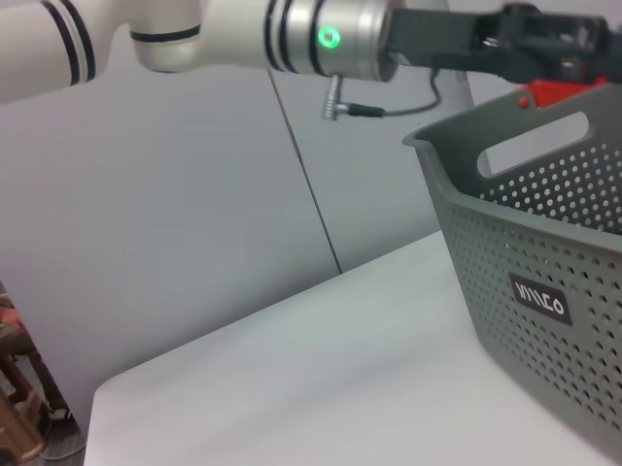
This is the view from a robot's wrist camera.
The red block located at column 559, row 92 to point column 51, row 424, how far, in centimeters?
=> Around 299.0 cm
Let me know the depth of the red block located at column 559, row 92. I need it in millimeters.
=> Around 529 mm
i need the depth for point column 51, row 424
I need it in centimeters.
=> Around 289.0 cm
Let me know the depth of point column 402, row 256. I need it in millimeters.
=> Around 815 mm
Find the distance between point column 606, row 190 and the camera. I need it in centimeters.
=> Around 55.4 cm
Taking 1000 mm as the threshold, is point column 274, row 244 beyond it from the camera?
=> No
